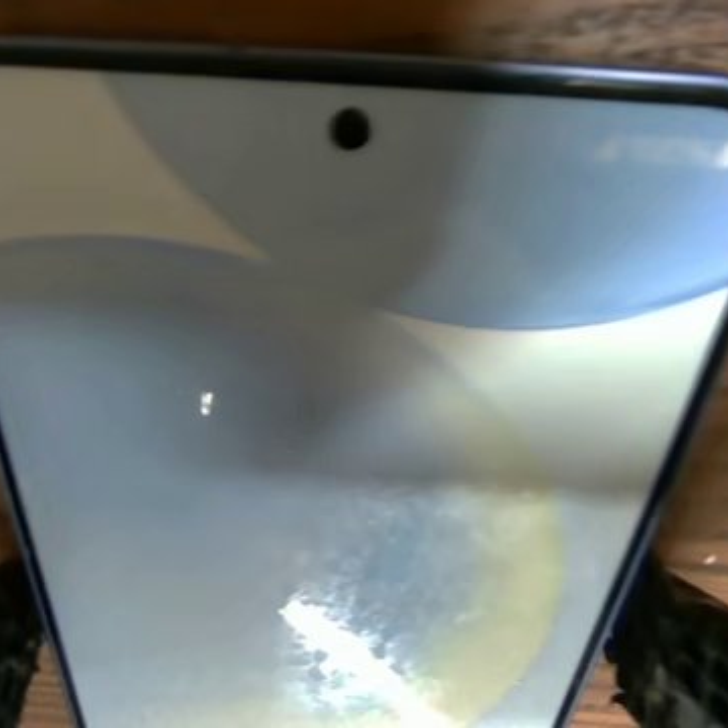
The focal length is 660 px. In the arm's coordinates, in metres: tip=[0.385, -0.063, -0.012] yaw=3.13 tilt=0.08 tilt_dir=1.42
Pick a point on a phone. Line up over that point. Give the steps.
Phone: pixel (350, 282)
Going straight down, the gripper lands at: (330, 597)
Error right in the image: about 0.001 m
Error up in the image: about 0.051 m
Image right, in the arm's axes = (cos(yaw), sin(yaw)) = (cos(3.13), sin(3.13)) = (-1.000, 0.012)
Image up, in the arm's axes = (-sin(yaw), cos(yaw)) = (-0.012, -1.000)
Move = error right * image right + error up * image up = 0.001 * (-1.000, 0.012) + 0.051 * (-0.012, -1.000) = (-0.002, -0.051) m
New position = tip + move = (0.385, -0.063) + (-0.002, -0.051) = (0.383, -0.114) m
Distance to move = sqrt((-0.002)^2 + (-0.051)^2) = 0.051 m
Lined up before the move (within 0.02 m)? 0.051 >= 0.02, so no
